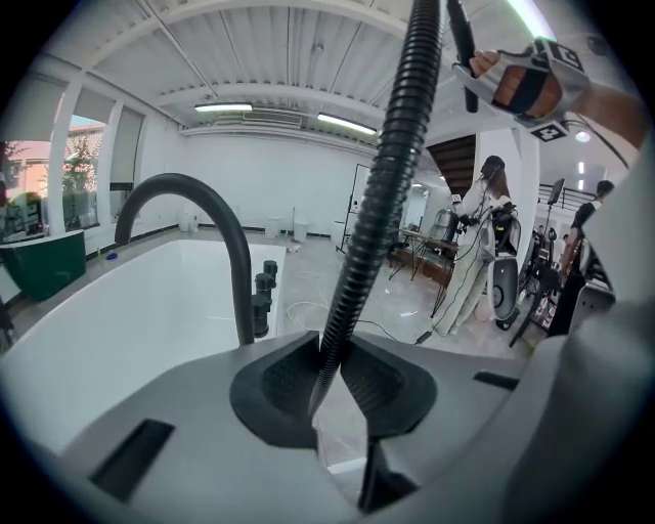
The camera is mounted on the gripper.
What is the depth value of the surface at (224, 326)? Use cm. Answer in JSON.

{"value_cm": 74.0}

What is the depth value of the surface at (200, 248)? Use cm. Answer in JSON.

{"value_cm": 78.0}

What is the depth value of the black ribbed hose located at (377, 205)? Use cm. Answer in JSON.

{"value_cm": 6.9}

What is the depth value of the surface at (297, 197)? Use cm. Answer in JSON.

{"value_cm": 373.9}

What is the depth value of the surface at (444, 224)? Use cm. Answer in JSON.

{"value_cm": 312.6}

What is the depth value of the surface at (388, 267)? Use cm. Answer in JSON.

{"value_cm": 267.7}

